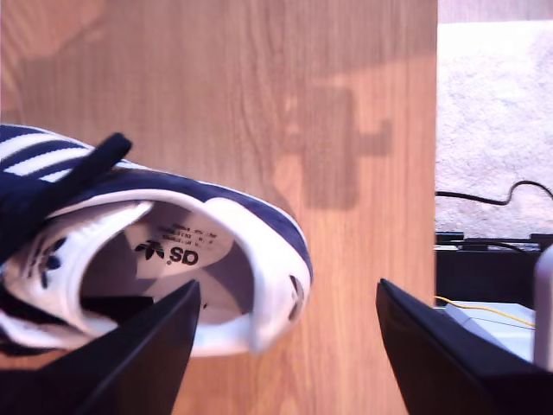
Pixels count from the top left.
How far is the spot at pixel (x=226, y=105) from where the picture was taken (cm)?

25.3

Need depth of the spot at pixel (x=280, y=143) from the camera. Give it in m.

0.251

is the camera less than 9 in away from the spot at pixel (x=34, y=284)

yes

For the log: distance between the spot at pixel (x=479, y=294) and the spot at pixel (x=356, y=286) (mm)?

677

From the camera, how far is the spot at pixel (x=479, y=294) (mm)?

809

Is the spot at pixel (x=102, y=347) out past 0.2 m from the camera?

no

